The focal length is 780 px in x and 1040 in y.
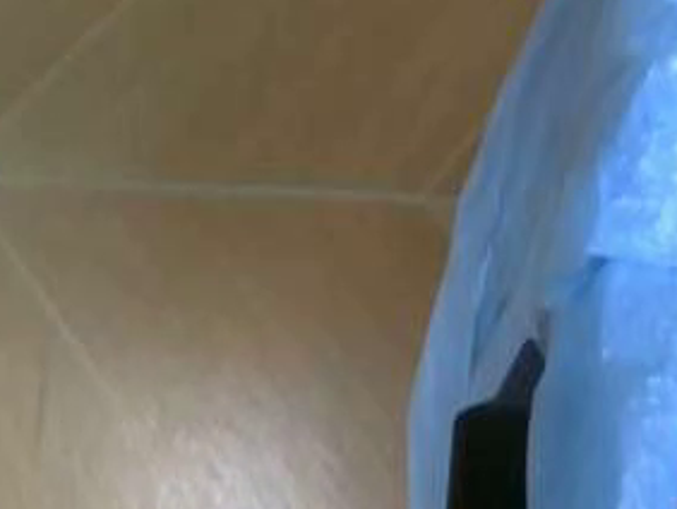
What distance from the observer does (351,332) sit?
327 millimetres

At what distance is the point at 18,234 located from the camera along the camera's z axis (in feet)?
1.141

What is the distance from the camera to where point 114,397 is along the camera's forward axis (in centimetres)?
33.0

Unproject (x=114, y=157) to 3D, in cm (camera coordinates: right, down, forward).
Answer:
(-8.9, -2.8, 35.2)

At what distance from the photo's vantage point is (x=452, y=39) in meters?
0.352

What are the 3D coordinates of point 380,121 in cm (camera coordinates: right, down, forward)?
(1.9, -4.2, 34.6)

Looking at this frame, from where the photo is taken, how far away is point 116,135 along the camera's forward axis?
354mm

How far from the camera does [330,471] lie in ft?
1.036

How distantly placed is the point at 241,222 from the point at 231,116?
0.115 feet

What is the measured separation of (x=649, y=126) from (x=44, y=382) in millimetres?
293

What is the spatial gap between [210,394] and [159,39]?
11.7 centimetres

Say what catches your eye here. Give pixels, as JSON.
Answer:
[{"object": "bunched light-blue plastic liner", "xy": [632, 500]}]

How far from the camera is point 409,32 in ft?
1.163

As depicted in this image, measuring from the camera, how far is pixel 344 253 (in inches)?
13.18

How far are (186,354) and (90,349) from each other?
0.037 meters
